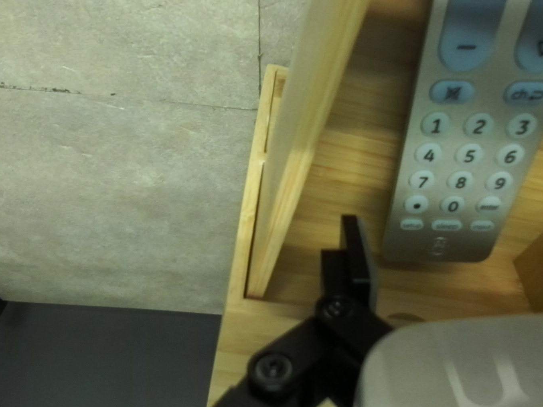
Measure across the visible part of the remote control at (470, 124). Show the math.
True size: about 4.7 cm
Opposite edges: (410, 112), (540, 139)
Apparent size = sqrt((540 - 410)^2 + (139 - 112)^2) = 133 px
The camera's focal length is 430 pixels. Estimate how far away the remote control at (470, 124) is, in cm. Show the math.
Distance = focal length * true size / apparent size = 430 * 4.7 / 133 = 15.2 cm
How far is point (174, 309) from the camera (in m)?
0.51
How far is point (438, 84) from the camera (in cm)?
13.7
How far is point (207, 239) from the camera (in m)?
0.40
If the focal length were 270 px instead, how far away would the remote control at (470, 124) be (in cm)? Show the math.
Distance = focal length * true size / apparent size = 270 * 4.7 / 133 = 9.5 cm
